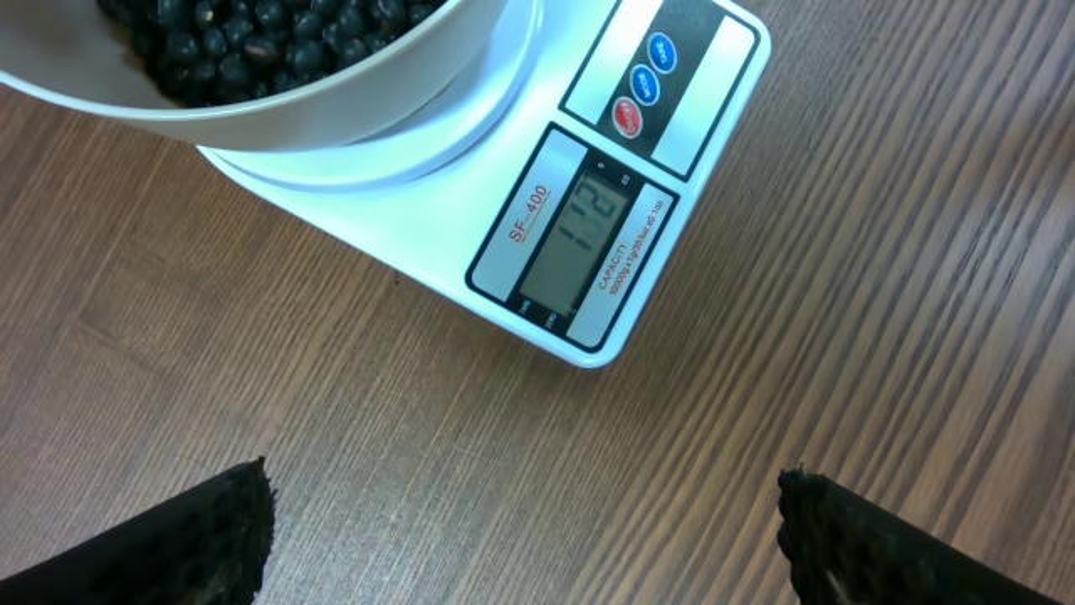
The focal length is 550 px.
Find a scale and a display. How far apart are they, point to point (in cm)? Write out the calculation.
Scale: at (521, 195), depth ≈ 19.8 cm
Display: at (580, 232), depth ≈ 20.0 cm
Difference across the image ≈ 2.5 cm
Depth difference = 20.0 - 19.8 = 0.2 cm
Total distance = √(difference across the image² + depth difference²) = √(2.5² + 0.2²) = 2.5 cm
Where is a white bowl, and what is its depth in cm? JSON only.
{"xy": [69, 64], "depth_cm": 14.8}
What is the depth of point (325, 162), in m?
0.186
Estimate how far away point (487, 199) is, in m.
0.197
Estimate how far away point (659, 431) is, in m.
0.214
